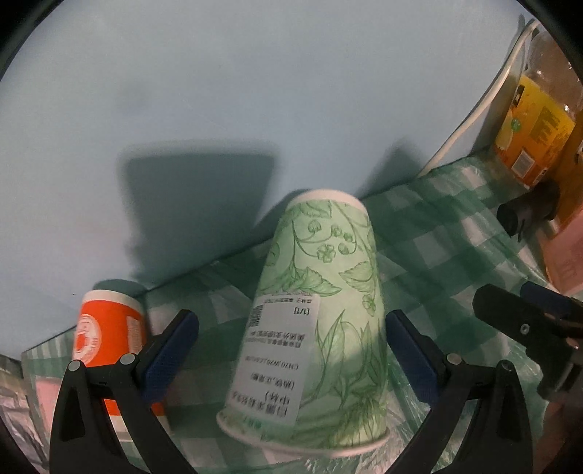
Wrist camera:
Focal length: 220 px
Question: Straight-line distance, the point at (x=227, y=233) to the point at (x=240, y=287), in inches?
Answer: About 1.6 in

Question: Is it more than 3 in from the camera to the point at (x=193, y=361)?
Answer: Yes

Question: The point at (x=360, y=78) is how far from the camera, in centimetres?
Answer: About 9.1 cm

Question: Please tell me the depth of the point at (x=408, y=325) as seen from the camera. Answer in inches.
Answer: About 3.4 in

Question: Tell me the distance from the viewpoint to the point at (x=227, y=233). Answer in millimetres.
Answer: About 162 mm

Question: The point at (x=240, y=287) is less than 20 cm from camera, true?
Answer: Yes

